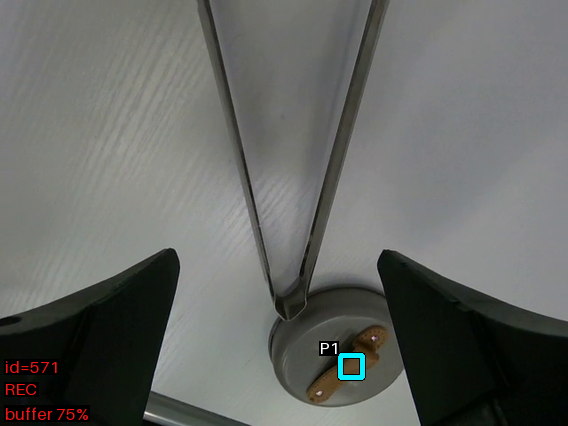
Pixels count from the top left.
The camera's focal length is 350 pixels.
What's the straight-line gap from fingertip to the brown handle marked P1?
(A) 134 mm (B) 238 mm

A

